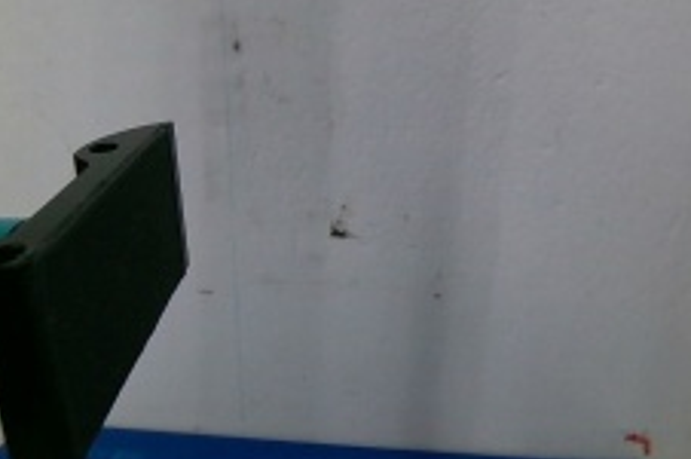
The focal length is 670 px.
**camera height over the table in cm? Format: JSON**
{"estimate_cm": 23.1}

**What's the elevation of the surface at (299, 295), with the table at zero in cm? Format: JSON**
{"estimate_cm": 0.0}

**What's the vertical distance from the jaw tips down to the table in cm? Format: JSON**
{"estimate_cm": 11.9}

